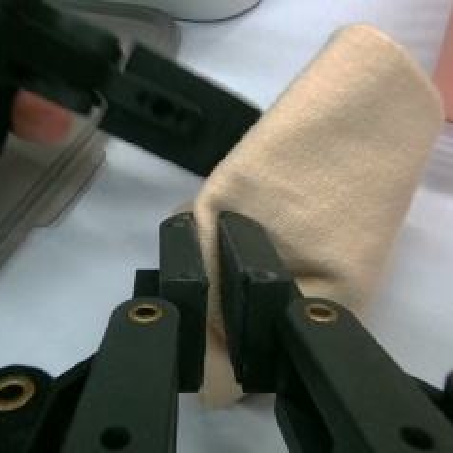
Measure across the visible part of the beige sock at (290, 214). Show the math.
Real span ≈ 4.6 cm
Endpoints: (227, 158), (374, 288)
Span in pixels = √((374 − 227)² + (288 − 158)²) = 196 px
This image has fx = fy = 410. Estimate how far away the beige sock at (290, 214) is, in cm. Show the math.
Depth = focal length × real span ÷ span in pixels = 410 × 4.6 ÷ 196 = 9.6 cm
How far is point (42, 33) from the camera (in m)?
0.082
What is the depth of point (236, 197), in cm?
9.5
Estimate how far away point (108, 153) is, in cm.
17.8
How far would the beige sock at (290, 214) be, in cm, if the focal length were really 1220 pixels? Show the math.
Depth = focal length × real span ÷ span in pixels = 1220 × 4.6 ÷ 196 = 28.6 cm
